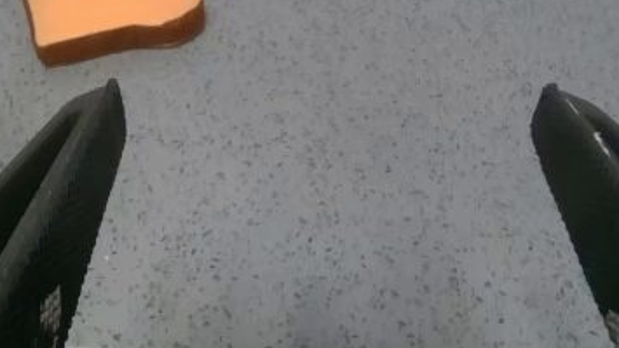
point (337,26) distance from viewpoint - 404 mm
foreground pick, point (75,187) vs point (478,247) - Point (75,187)
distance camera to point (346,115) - 350 mm
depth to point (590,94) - 376 mm
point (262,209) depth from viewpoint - 302 mm
